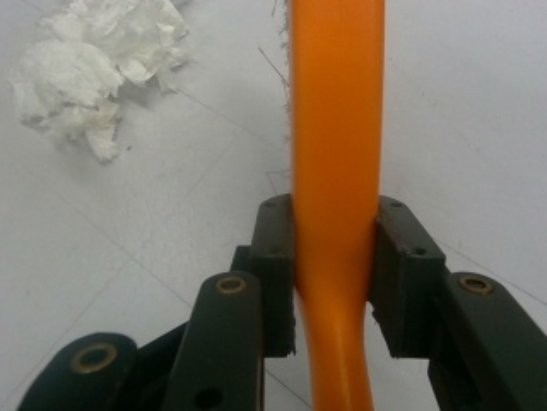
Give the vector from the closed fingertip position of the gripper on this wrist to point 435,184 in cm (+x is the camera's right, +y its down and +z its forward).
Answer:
(6.6, -1.7, 7.2)

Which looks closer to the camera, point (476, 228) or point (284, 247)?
point (284, 247)

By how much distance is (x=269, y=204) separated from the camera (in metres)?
0.11

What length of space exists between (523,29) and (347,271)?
0.708 feet

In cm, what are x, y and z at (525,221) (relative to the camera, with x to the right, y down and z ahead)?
(12.0, 0.8, 16.9)

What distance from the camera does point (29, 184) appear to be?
8.74 inches

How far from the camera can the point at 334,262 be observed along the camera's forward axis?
9.0 cm

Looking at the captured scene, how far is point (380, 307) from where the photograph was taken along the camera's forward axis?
0.279 feet

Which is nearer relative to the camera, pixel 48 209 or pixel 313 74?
pixel 313 74

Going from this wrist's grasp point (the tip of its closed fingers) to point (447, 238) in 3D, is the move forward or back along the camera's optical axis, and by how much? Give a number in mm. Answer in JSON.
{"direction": "forward", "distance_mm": 60}

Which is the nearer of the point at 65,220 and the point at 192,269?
the point at 192,269

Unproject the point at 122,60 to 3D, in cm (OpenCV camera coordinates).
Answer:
(-9.1, -8.8, 23.1)

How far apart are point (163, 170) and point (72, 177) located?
0.177 ft

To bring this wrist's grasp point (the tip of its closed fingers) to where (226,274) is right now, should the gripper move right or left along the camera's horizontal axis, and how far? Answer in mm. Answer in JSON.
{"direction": "left", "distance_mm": 25}

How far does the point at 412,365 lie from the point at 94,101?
8.59 inches

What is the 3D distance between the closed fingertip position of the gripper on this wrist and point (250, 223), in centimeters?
8.3

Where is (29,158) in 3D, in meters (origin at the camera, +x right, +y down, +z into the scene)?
(-0.145, -0.028, 0.230)

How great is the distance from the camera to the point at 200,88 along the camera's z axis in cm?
23.1

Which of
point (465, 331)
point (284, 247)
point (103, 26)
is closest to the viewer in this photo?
point (465, 331)

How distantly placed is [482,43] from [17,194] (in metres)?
0.28

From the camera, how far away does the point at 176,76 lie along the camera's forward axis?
0.783 ft

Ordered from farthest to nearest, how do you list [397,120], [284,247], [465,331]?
1. [397,120]
2. [284,247]
3. [465,331]

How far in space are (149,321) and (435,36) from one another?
0.23m

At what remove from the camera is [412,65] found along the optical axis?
0.21 m

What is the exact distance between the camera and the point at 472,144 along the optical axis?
18.8 centimetres

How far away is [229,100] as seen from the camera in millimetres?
224

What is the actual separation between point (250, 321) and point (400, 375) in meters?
0.12
